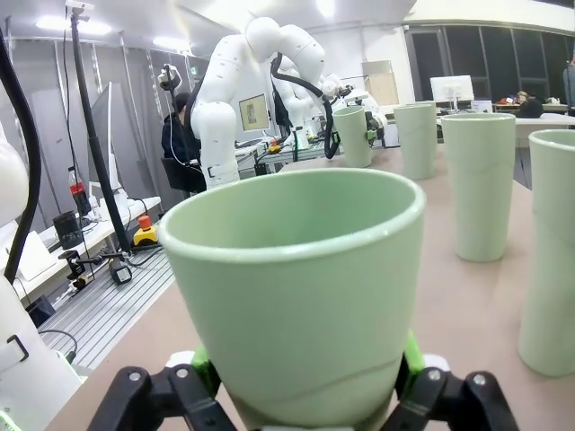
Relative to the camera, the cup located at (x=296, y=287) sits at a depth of 6.4 centimeters.
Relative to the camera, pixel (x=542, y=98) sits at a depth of 446.4 centimeters.
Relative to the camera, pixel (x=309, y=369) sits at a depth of 7.5 centimeters.
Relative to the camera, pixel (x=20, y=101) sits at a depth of 20.0 centimeters.
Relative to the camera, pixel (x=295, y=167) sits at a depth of 107.5 centimeters.
